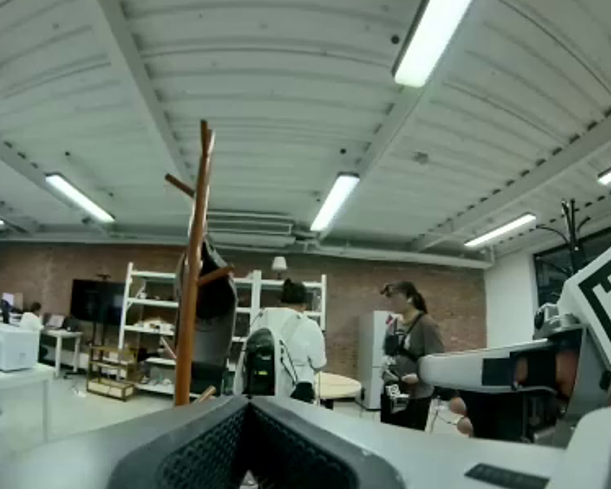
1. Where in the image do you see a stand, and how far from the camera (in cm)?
[195, 269], 47 centimetres
